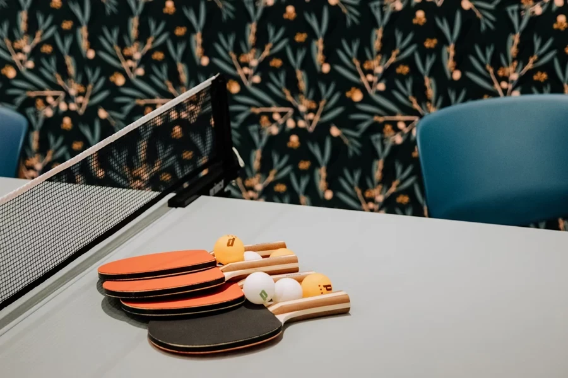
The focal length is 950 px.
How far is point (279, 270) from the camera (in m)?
1.284
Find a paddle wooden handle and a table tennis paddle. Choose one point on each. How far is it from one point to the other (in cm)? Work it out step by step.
Paddle wooden handle: at (313, 303), depth ≈ 119.0 cm
Table tennis paddle: at (240, 325), depth ≈ 114.5 cm
Gap across the image ≈ 9.1 cm
Depth gap = 119.0 − 114.5 = 4.5 cm
Straight-line distance = √(gap across the image² + depth gap²) = √(9.1² + 4.5²) = 10.2 cm
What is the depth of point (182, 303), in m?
1.177
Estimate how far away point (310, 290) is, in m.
1.226
